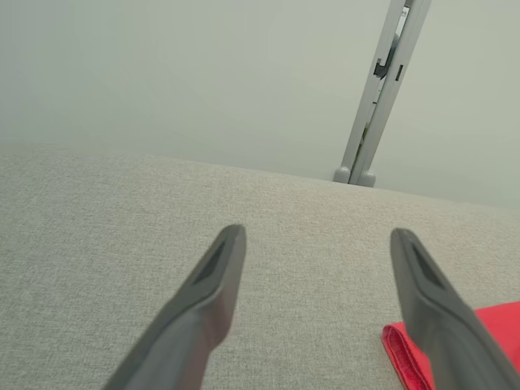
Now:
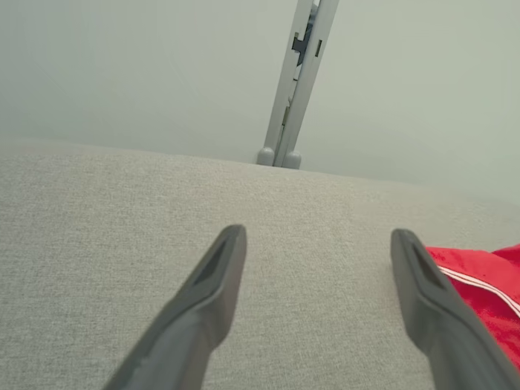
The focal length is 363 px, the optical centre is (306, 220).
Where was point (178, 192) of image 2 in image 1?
[281, 207]
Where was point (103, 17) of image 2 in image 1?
[207, 48]
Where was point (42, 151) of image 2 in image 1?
[166, 166]
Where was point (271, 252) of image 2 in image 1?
[368, 266]
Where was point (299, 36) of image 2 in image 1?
[381, 61]
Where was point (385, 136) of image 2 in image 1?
[462, 157]
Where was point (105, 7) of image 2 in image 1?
[209, 39]
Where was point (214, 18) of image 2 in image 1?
[303, 46]
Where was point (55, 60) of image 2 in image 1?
[163, 86]
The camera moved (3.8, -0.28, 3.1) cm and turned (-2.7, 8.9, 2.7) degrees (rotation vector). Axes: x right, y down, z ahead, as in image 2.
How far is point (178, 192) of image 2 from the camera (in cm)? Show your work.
Same point in image 1: (281, 207)
Lens distortion: small
Corrected for the turn = (281, 207) rotated by (2.7, -8.9, -2.7) degrees = (222, 192)
Disparity in x = 222 - 178 = 44 px
Pixels from centre = 222 - 306 = -84 px
Depth = (focal length * move right - pixels from centre * move ahead) / disparity = (363 * 3.8 - (-84) * 3.1) / 44 = (1379.4 - (-260.4)) / 44 = 1639.8 / 44 = 37.3 cm
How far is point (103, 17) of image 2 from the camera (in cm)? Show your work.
Same point in image 1: (207, 48)
Lens distortion: too large to triangulate
Depth: about 63.1 cm
